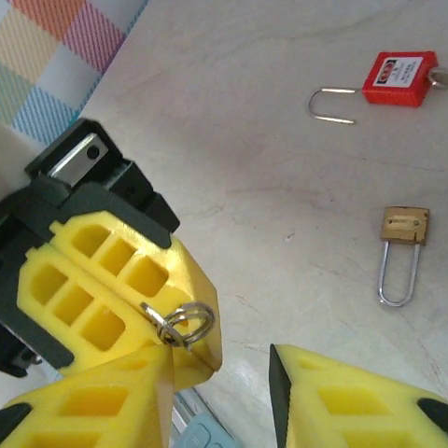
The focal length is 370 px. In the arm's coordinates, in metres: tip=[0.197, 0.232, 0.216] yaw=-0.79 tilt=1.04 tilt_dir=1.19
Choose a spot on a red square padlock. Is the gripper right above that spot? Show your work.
Red square padlock: at (399, 78)
Where the gripper would land: (391, 386)
Error right in the picture ≈ 0.058 m
Error up in the picture ≈ 0.223 m
Picture right, in the arm's axes = (cos(yaw), sin(yaw)) = (cos(-0.79), sin(-0.79)) = (0.704, -0.710)
Picture up, in the arm's axes = (-sin(yaw), cos(yaw)) = (0.710, 0.704)
Move = error right × picture right + error up × picture up = 0.058 × (0.704, -0.710) + 0.223 × (0.710, 0.704) = (0.199, 0.116) m
New position = tip + move = (0.197, 0.232) + (0.199, 0.116) = (0.396, 0.348) m
Distance to move = √(0.199² + 0.116²) = 0.230 m
Lined up (within 0.02 m)? 0.230 ≥ 0.02, so no
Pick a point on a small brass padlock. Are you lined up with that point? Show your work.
Small brass padlock: at (405, 228)
Where the gripper would land: (391, 386)
Error right in the picture ≈ 0.033 m
Error up in the picture ≈ 0.103 m
Picture right, in the arm's axes = (cos(yaw), sin(yaw)) = (cos(-0.79), sin(-0.79)) = (0.704, -0.710)
Picture up, in the arm's axes = (-sin(yaw), cos(yaw)) = (0.710, 0.704)
Move = error right × picture right + error up × picture up = 0.033 × (0.704, -0.710) + 0.103 × (0.710, 0.704) = (0.096, 0.049) m
New position = tip + move = (0.197, 0.232) + (0.096, 0.049) = (0.293, 0.281) m
Distance to move = √(0.096² + 0.049²) = 0.108 m
Lined up (within 0.02 m)? 0.108 ≥ 0.02, so no
